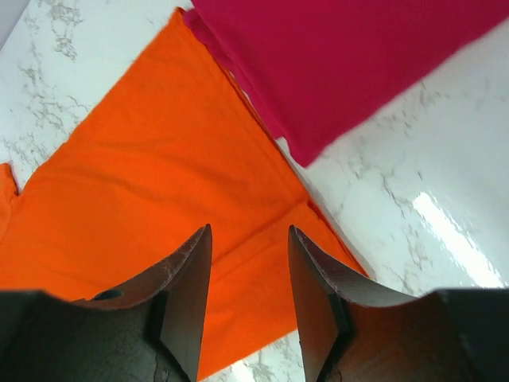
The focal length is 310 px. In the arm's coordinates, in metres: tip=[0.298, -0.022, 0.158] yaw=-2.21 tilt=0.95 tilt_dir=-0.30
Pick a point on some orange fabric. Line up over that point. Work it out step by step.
Orange fabric: at (172, 157)
Spot straight below the gripper: (319, 216)
Gap right in the picture ~ -0.162 m
Gap up in the picture ~ 0.062 m
Picture right, in the arm's axes = (cos(yaw), sin(yaw)) = (cos(-2.21), sin(-2.21)) = (-0.597, -0.803)
Picture up, in the arm's axes = (-sin(yaw), cos(yaw)) = (0.803, -0.597)
Move = gap right * picture right + gap up * picture up = -0.162 * (-0.597, -0.803) + 0.062 * (0.803, -0.597) = (0.146, 0.093) m
New position = tip + move = (0.298, -0.022) + (0.146, 0.093) = (0.444, 0.071) m
Distance to move = sqrt(0.146**2 + 0.093**2) = 0.173 m
Lined up to begin with (within 0.02 m)? 0.173 >= 0.02, so no
